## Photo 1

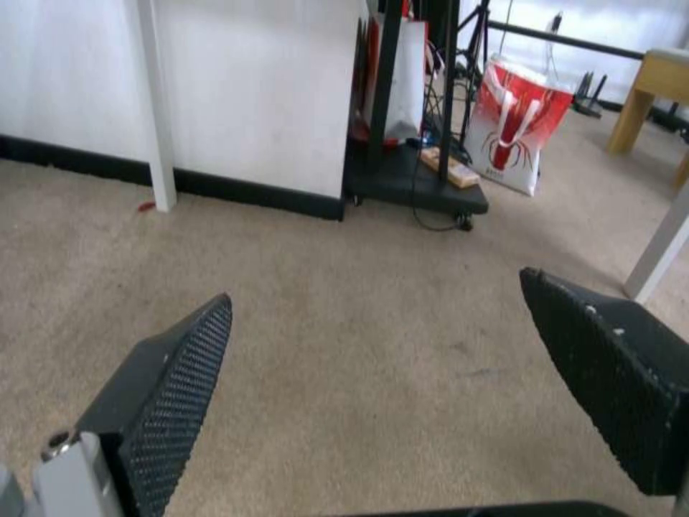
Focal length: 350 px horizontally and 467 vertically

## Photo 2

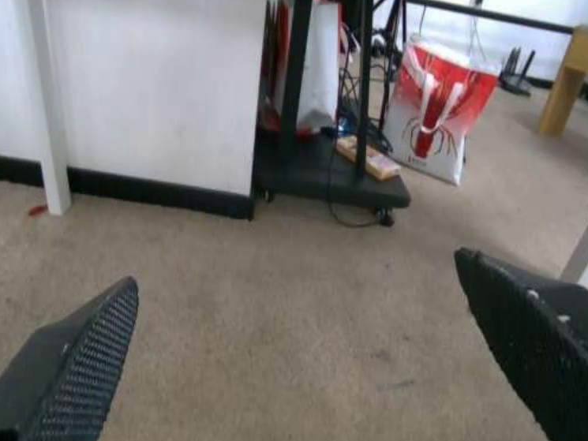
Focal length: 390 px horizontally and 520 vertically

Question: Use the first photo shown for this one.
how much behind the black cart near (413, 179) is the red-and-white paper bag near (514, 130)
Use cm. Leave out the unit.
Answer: 19.3

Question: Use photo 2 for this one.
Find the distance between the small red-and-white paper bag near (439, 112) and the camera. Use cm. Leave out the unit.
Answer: 127.9

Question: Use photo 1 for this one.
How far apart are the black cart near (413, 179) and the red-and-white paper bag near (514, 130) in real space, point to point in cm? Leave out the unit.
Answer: 46.5

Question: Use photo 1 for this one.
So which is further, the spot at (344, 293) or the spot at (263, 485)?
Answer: spot at (344, 293)

